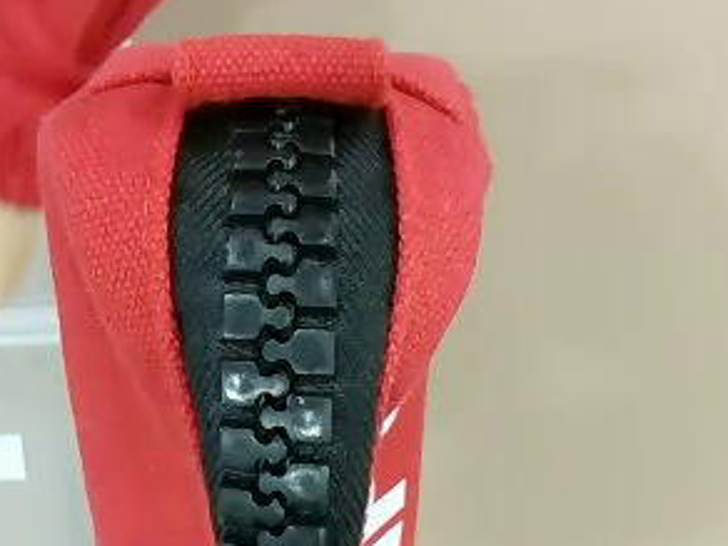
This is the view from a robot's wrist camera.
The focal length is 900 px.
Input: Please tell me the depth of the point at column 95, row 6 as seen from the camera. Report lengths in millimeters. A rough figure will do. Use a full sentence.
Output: In camera coordinates, the point at column 95, row 6 has a depth of 408 millimeters.
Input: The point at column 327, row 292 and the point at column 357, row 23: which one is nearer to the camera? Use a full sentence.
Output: In the comparison between the point at column 327, row 292 and the point at column 357, row 23, the closer to the camera is the point at column 327, row 292.
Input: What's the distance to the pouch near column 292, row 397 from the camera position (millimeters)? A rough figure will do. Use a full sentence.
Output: Relative to the camera, the pouch near column 292, row 397 sits at a depth of 97 millimeters.
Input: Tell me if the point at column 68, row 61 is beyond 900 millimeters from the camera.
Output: no
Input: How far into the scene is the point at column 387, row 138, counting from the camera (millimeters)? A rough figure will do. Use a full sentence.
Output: From the lens, the point at column 387, row 138 is about 109 millimeters away.
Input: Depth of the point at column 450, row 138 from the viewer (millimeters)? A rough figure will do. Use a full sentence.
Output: In this image, the depth of the point at column 450, row 138 is roughly 119 millimeters.
